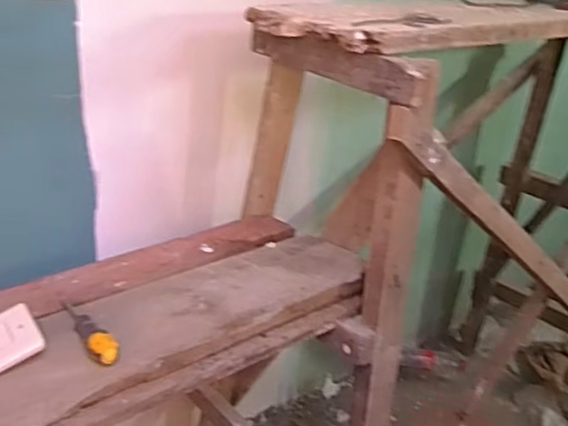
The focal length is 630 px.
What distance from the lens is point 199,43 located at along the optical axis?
1115 mm

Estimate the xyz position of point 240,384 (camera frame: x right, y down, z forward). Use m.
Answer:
(-0.097, 0.383, 1.376)

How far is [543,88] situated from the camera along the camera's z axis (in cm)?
155.9

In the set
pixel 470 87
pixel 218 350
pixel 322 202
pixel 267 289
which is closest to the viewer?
pixel 218 350

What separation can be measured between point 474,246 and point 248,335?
49.98 inches

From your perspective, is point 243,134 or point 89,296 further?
point 243,134

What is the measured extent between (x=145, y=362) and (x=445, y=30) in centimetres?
59.6

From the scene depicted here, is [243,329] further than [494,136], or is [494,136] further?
[494,136]

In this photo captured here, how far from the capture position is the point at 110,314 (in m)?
0.82

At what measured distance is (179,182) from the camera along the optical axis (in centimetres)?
121.5

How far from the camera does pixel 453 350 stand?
211.1 centimetres

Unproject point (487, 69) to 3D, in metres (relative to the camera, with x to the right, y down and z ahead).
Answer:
(0.506, -0.355, 1.625)

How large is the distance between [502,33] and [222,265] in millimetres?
541

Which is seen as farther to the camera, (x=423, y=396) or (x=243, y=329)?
(x=423, y=396)

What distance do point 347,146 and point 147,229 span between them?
508mm

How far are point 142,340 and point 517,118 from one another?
1274 mm

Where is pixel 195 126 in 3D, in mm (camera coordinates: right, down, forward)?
(-166, -160, 1187)

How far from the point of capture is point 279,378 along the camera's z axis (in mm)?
1727

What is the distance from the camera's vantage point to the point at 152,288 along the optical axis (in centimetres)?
91.5

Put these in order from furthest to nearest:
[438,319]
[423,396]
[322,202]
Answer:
[438,319] > [423,396] > [322,202]

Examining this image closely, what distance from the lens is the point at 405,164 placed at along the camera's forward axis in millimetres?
861

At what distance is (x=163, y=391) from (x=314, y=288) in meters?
0.28

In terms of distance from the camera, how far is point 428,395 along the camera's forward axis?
1.82 metres
